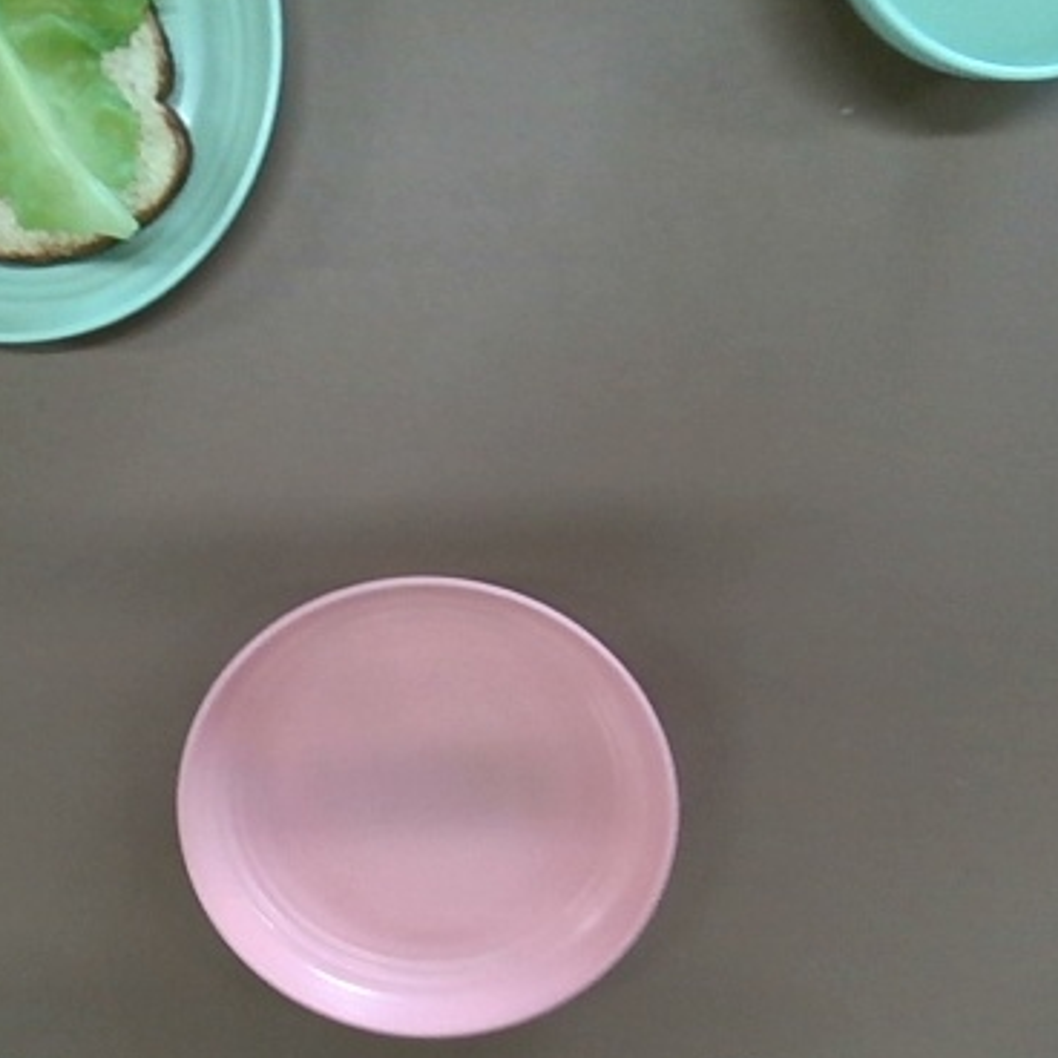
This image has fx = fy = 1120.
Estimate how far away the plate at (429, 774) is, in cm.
44.5
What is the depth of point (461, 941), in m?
0.482
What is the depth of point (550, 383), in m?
0.417
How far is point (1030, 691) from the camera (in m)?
0.450
